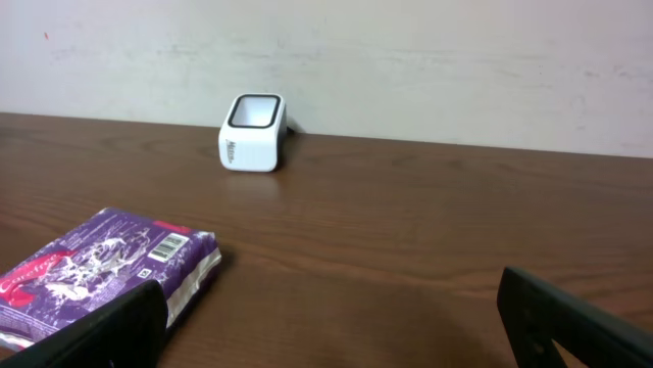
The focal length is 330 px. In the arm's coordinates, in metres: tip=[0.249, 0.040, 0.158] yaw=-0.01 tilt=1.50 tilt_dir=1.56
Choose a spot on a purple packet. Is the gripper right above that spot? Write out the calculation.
Purple packet: pixel (123, 249)
Going straight down, the gripper lands: below the picture
Error right in the picture ≈ -0.162 m
Error up in the picture ≈ 0.139 m
Picture right, in the arm's axes = (cos(yaw), sin(yaw)) = (cos(-0.01), sin(-0.01)) = (1.000, -0.010)
Picture up, in the arm's axes = (-sin(yaw), cos(yaw)) = (0.010, 1.000)
Move = error right · picture right + error up · picture up = -0.162 · (1.000, -0.010) + 0.139 · (0.010, 1.000) = (-0.161, 0.141) m
New position = tip + move = (0.249, 0.040) + (-0.161, 0.141) = (0.088, 0.181) m
Length of the move = √((-0.161)² + 0.141²) = 0.214 m
Lined up (within 0.02 m)? 0.214 ≥ 0.02, so no
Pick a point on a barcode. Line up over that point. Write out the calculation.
Barcode: pixel (164, 250)
Going straight down, the gripper lands: below the picture
Error right in the picture ≈ -0.131 m
Error up in the picture ≈ 0.144 m
Picture right, in the arm's axes = (cos(yaw), sin(yaw)) = (cos(-0.01), sin(-0.01)) = (1.000, -0.010)
Picture up, in the arm's axes = (-sin(yaw), cos(yaw)) = (0.010, 1.000)
Move = error right · picture right + error up · picture up = -0.131 · (1.000, -0.010) + 0.144 · (0.010, 1.000) = (-0.130, 0.145) m
New position = tip + move = (0.249, 0.040) + (-0.130, 0.145) = (0.119, 0.185) m
Length of the move = √((-0.130)² + 0.145²) = 0.195 m
Lined up already (within 0.02 m)? 0.195 ≥ 0.02, so no
